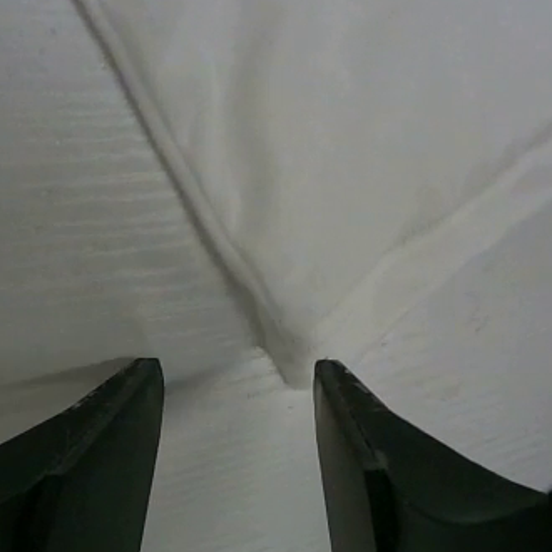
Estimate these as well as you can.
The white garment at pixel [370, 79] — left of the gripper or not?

nope

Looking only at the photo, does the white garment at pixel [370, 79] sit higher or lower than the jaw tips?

In the photo, the white garment at pixel [370, 79] appears higher than the jaw tips.

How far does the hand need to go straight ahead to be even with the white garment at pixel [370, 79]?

6.2 cm ahead.

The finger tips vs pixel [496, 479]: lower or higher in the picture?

In the picture, the finger tips appear higher than pixel [496, 479].

